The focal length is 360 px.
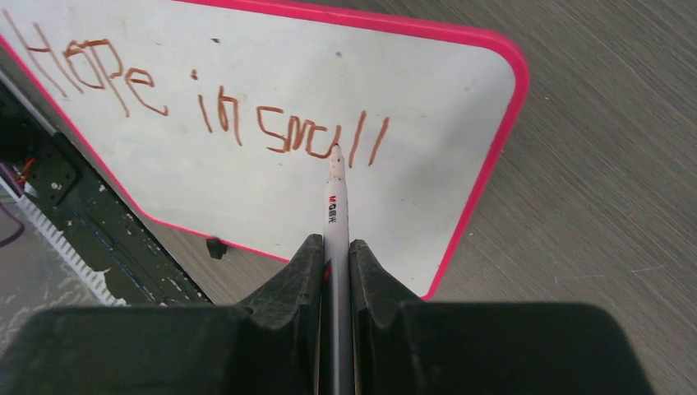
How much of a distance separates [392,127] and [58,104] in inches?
10.87

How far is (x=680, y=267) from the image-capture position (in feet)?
1.128

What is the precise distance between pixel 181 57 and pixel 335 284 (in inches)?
6.92

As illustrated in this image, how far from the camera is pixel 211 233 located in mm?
394

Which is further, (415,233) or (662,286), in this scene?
(662,286)

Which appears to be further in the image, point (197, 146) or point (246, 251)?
point (246, 251)

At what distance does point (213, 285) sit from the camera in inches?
17.77

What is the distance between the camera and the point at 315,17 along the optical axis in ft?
0.548

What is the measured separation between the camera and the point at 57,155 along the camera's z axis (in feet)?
1.543

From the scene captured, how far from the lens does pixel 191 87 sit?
0.746 feet

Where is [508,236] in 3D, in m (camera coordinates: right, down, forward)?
(0.173, 0.037, 0.373)

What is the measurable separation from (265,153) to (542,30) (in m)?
0.301

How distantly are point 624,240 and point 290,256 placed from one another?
1.112 feet

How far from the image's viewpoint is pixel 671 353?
353mm

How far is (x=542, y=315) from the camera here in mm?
34

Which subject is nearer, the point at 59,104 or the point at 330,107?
the point at 330,107

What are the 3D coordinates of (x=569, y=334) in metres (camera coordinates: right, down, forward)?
(0.021, 0.012, 0.032)

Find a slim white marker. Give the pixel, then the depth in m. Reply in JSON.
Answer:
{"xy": [334, 202], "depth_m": 0.147}
